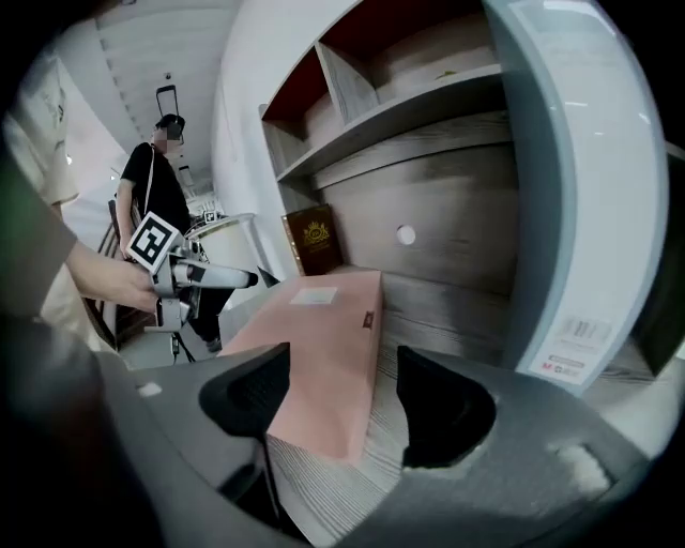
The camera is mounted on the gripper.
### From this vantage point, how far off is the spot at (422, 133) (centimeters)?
22.1 centimeters

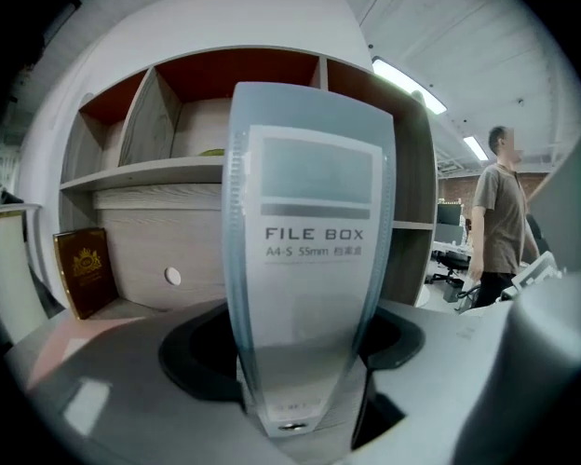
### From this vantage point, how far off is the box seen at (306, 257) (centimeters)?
5.7 centimeters

